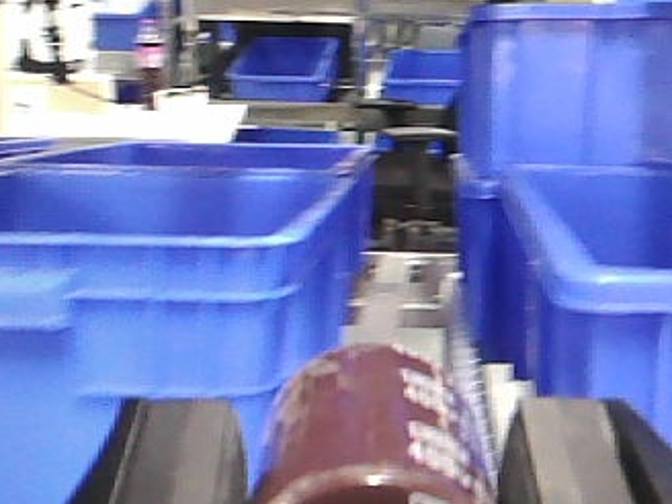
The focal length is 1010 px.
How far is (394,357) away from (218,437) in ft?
0.166

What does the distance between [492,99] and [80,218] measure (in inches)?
14.65

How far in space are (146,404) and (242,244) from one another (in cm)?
35.0

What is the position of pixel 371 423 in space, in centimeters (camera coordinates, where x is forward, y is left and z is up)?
(12.5, -0.4, -2.1)

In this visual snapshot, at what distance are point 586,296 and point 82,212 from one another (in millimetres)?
568

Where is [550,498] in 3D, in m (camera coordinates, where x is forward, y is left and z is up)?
(0.099, -0.021, -0.024)

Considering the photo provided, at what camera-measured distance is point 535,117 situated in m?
0.853

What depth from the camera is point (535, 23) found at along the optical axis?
0.835 meters

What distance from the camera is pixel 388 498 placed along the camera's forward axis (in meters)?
0.109

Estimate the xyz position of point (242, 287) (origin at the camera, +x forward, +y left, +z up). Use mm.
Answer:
(470, 43, -17)

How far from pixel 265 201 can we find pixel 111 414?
39.9 centimetres

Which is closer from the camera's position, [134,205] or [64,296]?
[64,296]

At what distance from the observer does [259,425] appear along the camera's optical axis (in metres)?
0.516

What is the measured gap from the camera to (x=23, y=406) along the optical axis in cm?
49.1

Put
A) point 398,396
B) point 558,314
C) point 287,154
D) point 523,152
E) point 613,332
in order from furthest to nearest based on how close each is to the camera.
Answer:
point 287,154, point 523,152, point 558,314, point 613,332, point 398,396

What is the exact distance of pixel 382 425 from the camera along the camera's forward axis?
0.409ft

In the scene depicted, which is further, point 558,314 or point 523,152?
point 523,152

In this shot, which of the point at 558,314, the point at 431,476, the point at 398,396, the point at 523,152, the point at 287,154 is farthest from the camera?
the point at 287,154

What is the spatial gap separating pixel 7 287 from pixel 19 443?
80mm

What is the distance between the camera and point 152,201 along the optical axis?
0.881 meters

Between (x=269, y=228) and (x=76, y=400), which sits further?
(x=269, y=228)

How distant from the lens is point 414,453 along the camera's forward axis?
0.382 ft

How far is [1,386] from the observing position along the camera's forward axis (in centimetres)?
48.9
